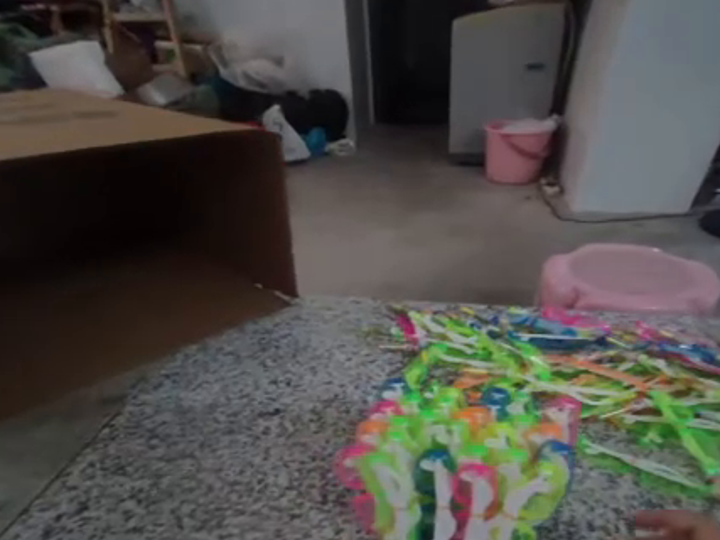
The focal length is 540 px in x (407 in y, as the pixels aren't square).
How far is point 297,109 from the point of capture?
3482 millimetres

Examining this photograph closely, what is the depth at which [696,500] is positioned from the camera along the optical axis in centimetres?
43.8

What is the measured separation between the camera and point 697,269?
1036mm

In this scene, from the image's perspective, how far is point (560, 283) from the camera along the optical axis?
103.4 cm

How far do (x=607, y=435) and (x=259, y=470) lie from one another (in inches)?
14.67

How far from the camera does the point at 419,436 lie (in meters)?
0.353

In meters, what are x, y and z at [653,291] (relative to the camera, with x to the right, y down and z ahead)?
(0.549, 0.055, 0.980)

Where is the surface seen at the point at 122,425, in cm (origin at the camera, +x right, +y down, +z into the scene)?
(-27.5, 23.7, 59.9)

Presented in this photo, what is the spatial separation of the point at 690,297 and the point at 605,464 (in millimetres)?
621

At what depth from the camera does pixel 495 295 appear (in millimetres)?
1706

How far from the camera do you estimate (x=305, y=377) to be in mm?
663

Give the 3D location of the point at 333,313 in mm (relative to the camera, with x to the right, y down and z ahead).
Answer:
(-40, 91, 816)

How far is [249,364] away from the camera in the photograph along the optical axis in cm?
70.0

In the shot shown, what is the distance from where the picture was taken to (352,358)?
0.701 m
